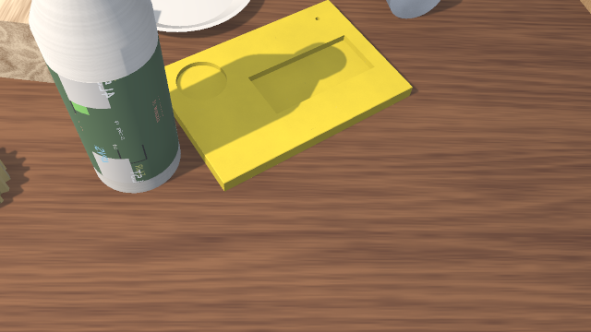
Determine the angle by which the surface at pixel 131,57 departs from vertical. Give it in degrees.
roughly 0°
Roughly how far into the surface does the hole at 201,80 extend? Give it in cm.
roughly 0.5 cm
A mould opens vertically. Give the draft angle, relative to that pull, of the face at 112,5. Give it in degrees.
roughly 25°
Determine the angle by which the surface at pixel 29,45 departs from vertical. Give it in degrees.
roughly 0°
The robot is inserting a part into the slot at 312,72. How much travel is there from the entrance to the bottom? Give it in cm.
roughly 0.6 cm
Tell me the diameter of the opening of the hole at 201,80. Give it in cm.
roughly 4.2 cm
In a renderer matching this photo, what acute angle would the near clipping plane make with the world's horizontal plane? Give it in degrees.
roughly 32°
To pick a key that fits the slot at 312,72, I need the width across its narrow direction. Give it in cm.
roughly 4.5 cm
